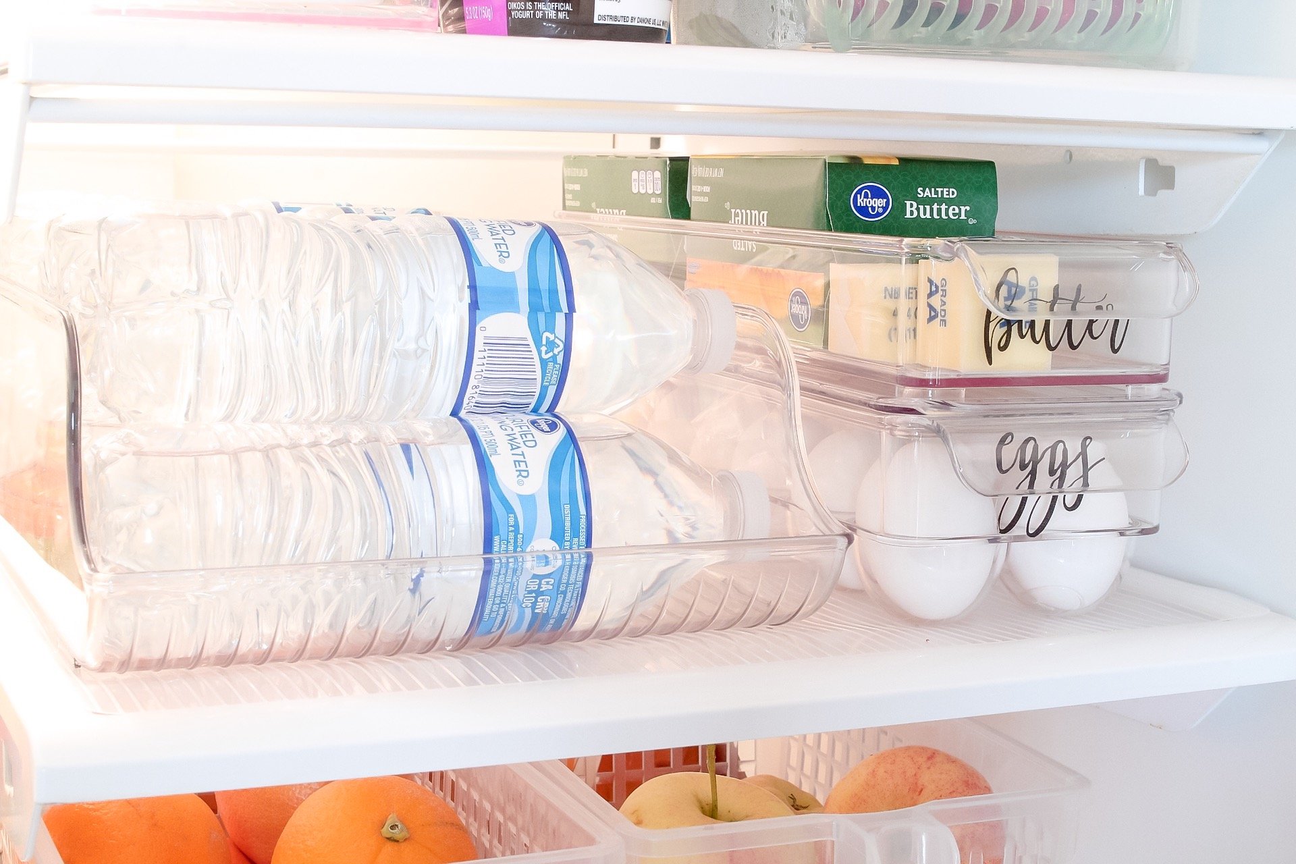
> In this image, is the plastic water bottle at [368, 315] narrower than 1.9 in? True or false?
False.
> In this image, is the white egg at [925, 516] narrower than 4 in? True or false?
True.
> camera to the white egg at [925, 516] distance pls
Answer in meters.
0.634
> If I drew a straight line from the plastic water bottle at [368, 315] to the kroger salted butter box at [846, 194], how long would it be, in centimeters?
17.0
